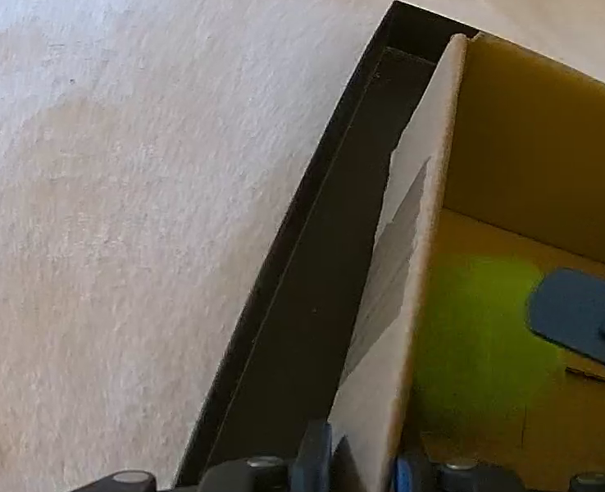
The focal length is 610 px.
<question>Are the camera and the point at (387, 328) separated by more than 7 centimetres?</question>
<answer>Yes.</answer>
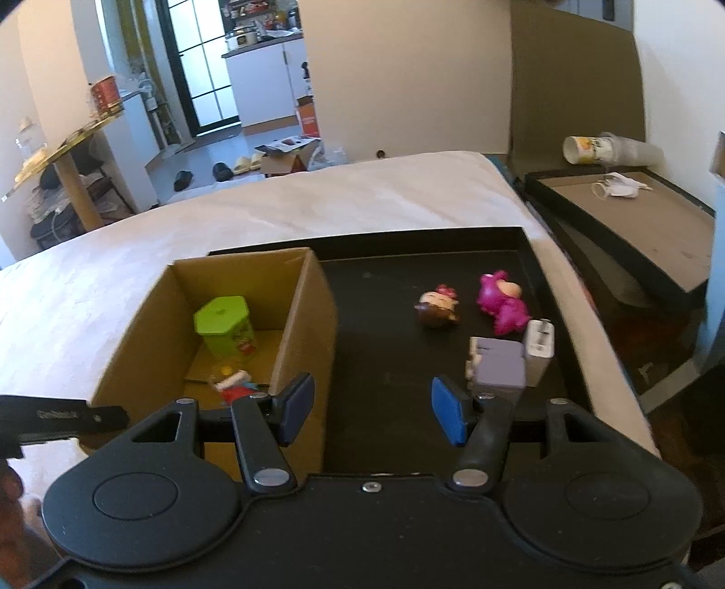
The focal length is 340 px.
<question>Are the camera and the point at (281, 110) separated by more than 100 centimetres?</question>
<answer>Yes.</answer>
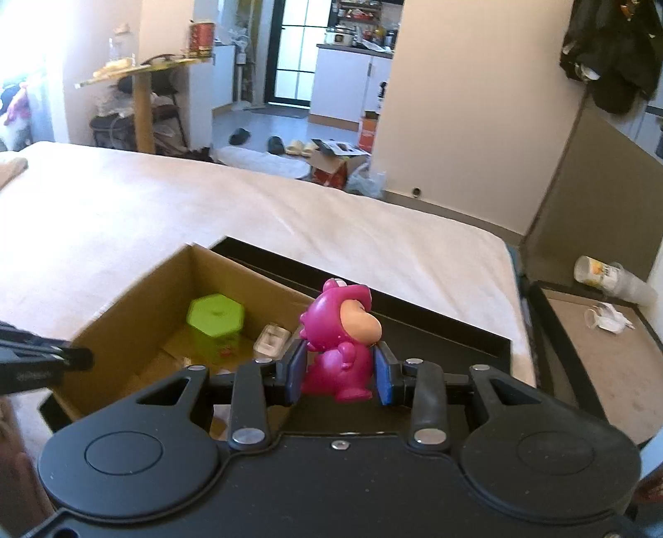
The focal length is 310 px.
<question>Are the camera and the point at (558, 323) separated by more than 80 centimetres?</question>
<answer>No.</answer>
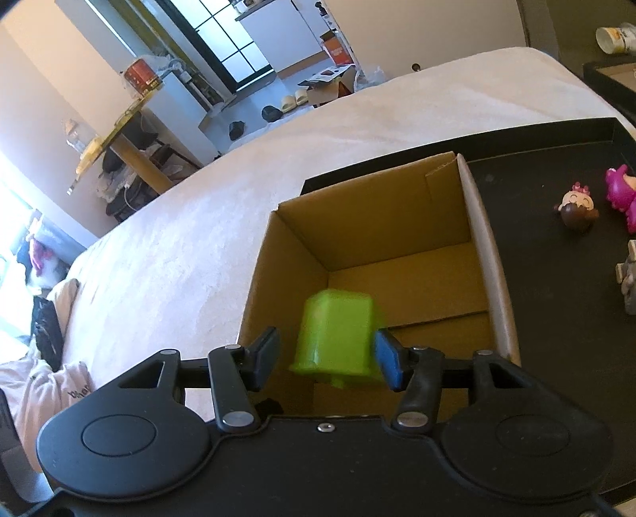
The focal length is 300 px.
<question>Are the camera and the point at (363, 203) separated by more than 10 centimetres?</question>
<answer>Yes.</answer>
